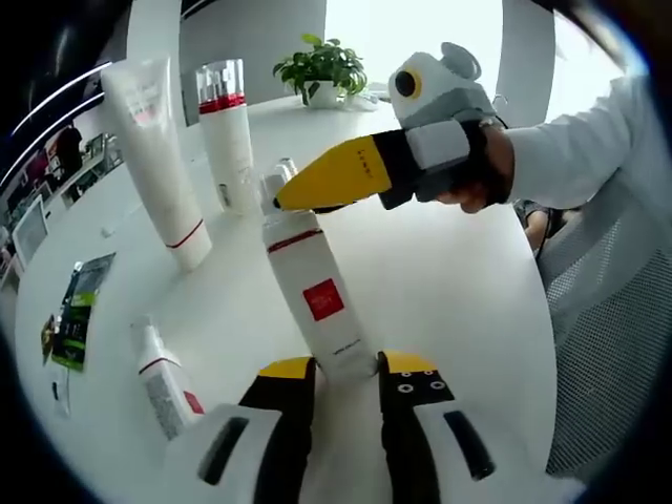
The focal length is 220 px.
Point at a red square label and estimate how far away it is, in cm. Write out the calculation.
Pixel: (318, 295)
Opposite edges: (316, 285), (331, 315)
Apparent size = sqrt((331 - 316)^2 + (315 - 285)^2) = 34 px
True size: about 1.5 cm
Depth = focal length * true size / apparent size = 220 * 1.5 / 34 = 9.7 cm
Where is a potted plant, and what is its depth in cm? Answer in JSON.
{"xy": [323, 65], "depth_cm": 62.5}
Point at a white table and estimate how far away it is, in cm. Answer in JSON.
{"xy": [462, 294], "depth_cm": 16.3}
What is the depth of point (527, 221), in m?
0.93
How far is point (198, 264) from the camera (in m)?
0.17
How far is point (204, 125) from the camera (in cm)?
15.2
